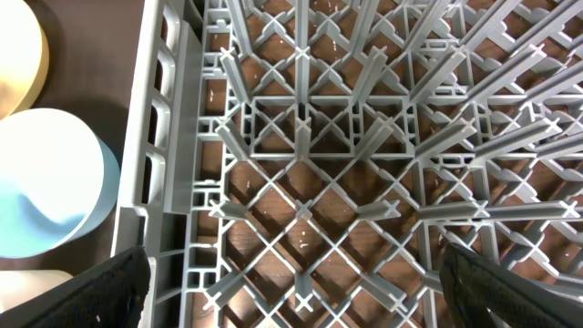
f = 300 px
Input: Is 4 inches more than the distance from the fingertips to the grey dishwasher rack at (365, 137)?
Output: No
